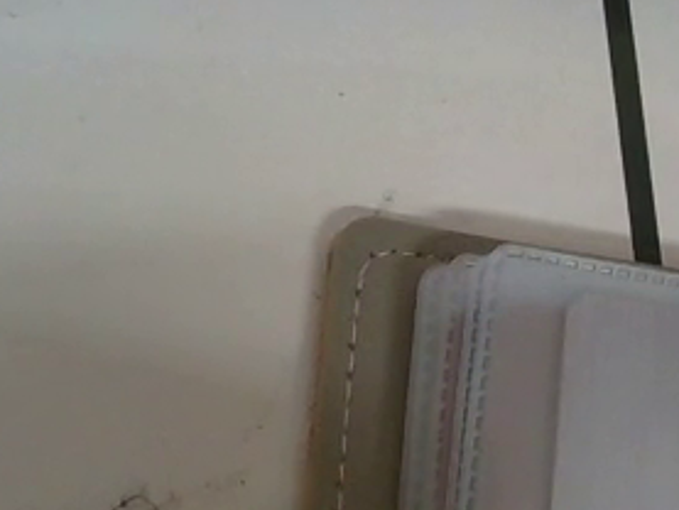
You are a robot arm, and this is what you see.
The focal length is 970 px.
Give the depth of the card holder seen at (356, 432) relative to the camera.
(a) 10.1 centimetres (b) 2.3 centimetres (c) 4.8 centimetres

a

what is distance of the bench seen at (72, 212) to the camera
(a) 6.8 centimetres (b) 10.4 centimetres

b

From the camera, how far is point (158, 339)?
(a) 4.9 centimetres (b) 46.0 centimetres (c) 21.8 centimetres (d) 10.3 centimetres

d

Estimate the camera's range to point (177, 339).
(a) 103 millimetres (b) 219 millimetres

a

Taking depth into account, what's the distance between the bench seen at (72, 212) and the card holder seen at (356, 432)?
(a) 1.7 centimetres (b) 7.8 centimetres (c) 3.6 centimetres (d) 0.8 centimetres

c

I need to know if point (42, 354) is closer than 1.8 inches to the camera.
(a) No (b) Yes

a

